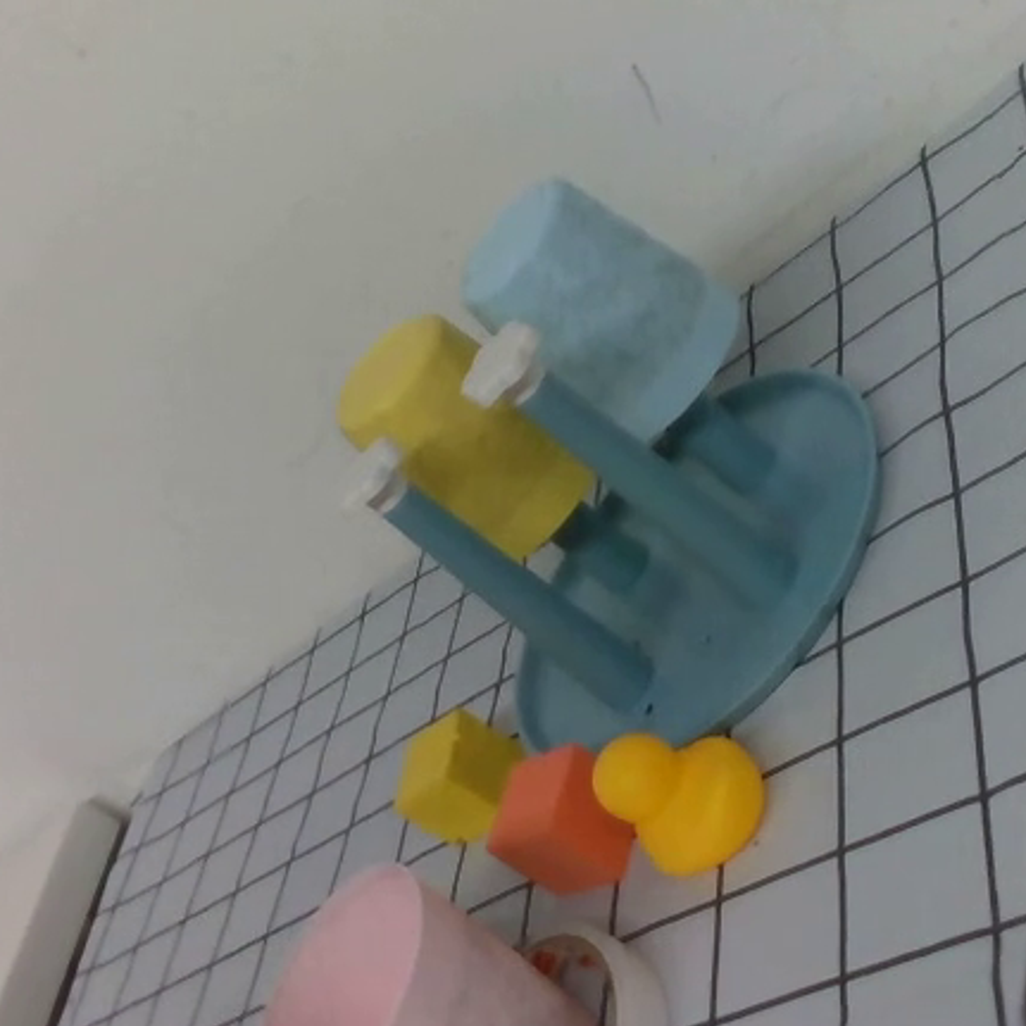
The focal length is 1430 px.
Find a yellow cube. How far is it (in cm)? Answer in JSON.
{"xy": [460, 760], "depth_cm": 56.9}
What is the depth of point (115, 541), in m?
0.807
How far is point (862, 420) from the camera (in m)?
0.486
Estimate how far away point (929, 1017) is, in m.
0.342
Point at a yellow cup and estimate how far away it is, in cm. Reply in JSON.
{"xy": [486, 463], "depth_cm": 54.3}
